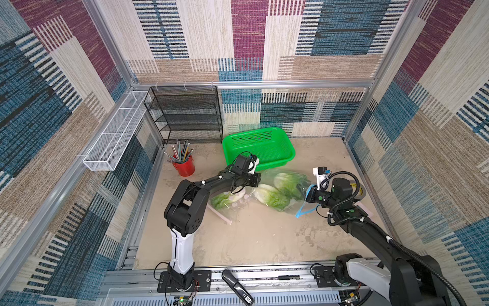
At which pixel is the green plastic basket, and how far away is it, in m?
(270, 146), 1.190 m
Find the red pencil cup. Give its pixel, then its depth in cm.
(186, 168), 106.0 cm
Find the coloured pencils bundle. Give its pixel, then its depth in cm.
(184, 154), 102.4 cm
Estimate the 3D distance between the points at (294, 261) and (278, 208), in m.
0.219
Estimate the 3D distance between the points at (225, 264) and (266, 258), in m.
0.169
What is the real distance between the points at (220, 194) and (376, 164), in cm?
80.4
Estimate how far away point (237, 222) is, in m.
0.898
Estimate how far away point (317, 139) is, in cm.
123.8
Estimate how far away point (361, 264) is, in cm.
60.8
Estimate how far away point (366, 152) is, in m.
1.076
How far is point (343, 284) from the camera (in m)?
0.726
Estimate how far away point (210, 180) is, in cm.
63.7
